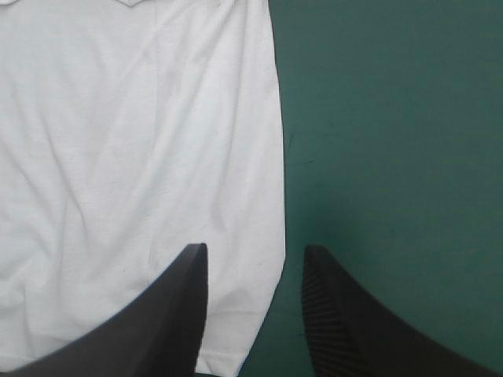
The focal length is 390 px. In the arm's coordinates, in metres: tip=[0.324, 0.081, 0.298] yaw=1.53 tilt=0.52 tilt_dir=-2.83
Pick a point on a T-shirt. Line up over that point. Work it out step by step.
T-shirt: at (134, 141)
Where the gripper would land: (299, 238)
Offset right in the picture ≈ -0.154 m
Offset up in the picture ≈ 0.084 m
Picture right, in the arm's axes = (cos(yaw), sin(yaw)) = (cos(1.53), sin(1.53)) = (0.041, 0.999)
Picture up, in the arm's axes = (-sin(yaw), cos(yaw)) = (-0.999, 0.041)
Move = offset right × picture right + offset up × picture up = -0.154 × (0.041, 0.999) + 0.084 × (-0.999, 0.041) = (-0.090, -0.150) m
Goal = tip + move = (0.324, 0.081) + (-0.090, -0.150) = (0.234, -0.069) m
Length of the move = √((-0.090)² + (-0.150)²) = 0.175 m
Lined up before moving (within 0.02 m)? 0.175 ≥ 0.02, so no
